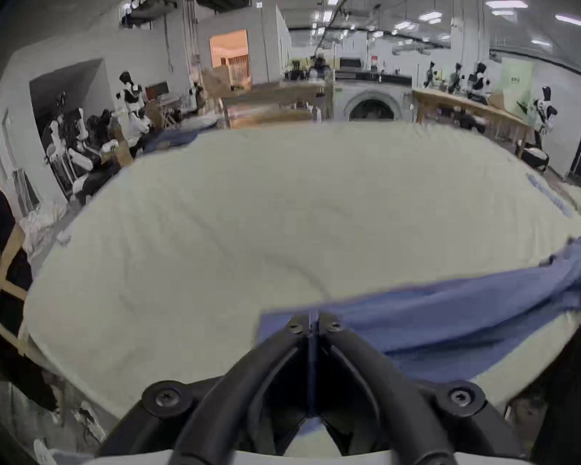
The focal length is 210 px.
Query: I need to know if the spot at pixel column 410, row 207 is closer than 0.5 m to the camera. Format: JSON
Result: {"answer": true}
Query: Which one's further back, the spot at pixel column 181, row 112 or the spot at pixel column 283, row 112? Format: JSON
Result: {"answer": "spot at pixel column 181, row 112"}
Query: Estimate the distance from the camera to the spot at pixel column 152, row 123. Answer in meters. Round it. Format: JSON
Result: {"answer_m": 2.71}
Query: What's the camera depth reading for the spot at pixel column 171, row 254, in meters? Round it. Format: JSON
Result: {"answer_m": 0.32}
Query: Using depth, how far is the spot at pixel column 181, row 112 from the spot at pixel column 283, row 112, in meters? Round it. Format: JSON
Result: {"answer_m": 2.48}
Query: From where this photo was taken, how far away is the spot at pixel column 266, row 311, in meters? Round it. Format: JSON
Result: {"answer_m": 0.24}
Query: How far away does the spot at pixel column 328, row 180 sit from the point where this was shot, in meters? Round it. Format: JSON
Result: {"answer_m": 0.45}
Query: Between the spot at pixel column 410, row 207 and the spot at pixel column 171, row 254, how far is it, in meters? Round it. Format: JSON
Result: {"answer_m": 0.46}
